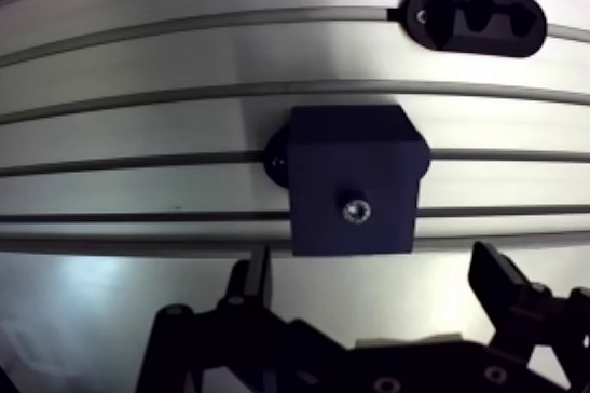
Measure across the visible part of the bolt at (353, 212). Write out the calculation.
Real size ≈ 1.6 cm
Opposite edges: (342, 212), (370, 212)
Size in pixels = 370 - 342 = 28 px
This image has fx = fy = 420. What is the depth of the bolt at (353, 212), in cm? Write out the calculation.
Depth = focal length × real size / size in pixels = 420 × 1.6 / 28 = 24.0 cm
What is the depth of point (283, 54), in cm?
25.9
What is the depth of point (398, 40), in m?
0.251
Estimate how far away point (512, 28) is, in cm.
21.0
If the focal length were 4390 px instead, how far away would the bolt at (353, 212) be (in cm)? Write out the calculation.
Depth = focal length × real size / size in pixels = 4390 × 1.6 / 28 = 250.9 cm
